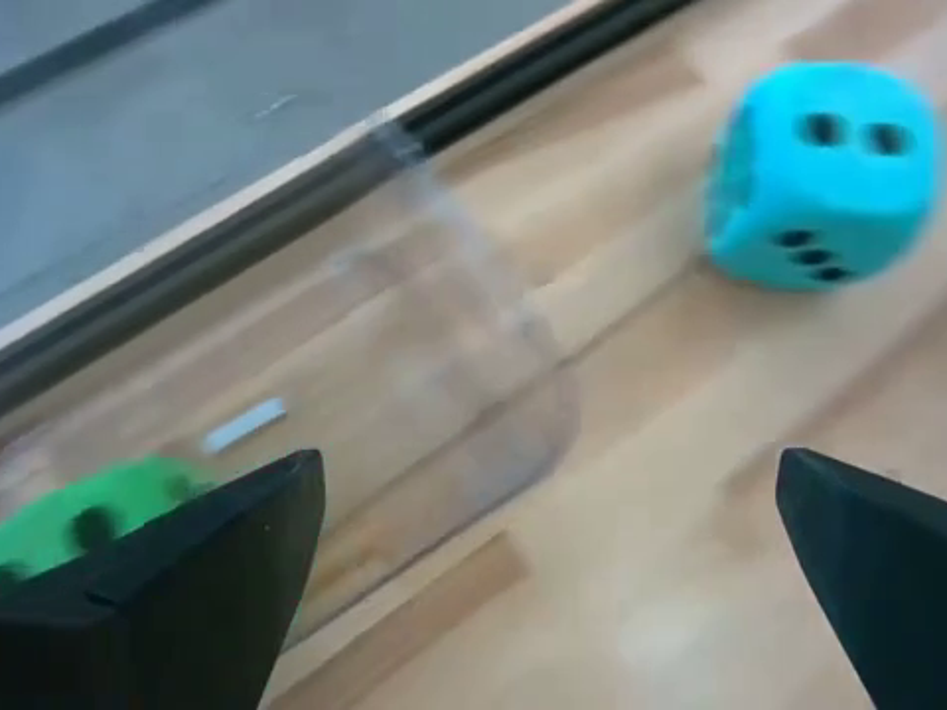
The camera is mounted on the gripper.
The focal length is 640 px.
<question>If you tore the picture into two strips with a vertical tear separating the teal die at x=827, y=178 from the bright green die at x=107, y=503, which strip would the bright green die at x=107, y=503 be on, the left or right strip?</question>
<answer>left</answer>
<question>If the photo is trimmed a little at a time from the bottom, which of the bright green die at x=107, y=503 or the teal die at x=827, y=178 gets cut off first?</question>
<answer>the bright green die</answer>
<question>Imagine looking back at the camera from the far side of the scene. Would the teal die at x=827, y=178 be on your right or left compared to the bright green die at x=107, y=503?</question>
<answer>left</answer>
